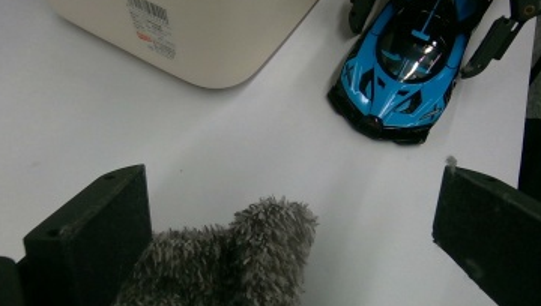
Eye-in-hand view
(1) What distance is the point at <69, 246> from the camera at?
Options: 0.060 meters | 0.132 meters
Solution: 0.060 meters
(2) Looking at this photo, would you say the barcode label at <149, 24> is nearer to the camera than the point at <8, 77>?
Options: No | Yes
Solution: Yes
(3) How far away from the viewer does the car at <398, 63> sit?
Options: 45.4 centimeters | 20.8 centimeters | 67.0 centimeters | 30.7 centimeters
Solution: 20.8 centimeters
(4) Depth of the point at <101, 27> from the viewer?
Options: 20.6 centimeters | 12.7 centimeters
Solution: 20.6 centimeters
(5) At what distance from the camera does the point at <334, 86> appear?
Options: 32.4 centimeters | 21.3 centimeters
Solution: 21.3 centimeters
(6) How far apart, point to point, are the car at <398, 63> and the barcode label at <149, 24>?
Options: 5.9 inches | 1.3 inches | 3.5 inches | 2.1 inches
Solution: 5.9 inches
